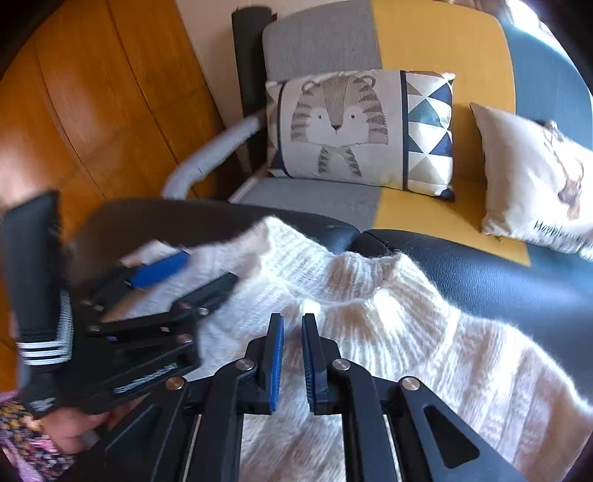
- Which is nearest the camera out of the surface at column 212, row 237 and the surface at column 171, row 80? Return JSON.
- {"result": "surface at column 212, row 237"}
- What's the distance from my viewpoint to the surface at column 134, row 250 in m? Return JSON.
- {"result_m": 0.279}
- Is the surface at column 442, row 300 in front of the surface at column 269, row 139, as seen from the camera? Return JSON.
- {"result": true}
- Depth order question: does the surface at column 309, row 219 come after the surface at column 314, row 206 going away from the camera? Return JSON.
- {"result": false}
- Taking depth into account, what's the distance between the surface at column 314, row 206 and the surface at column 442, row 300 in m? Return JSON.
- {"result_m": 0.442}
- Can you estimate how far the surface at column 269, row 139 is from the surface at column 134, row 250 in m? Return JSON.
- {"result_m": 0.475}
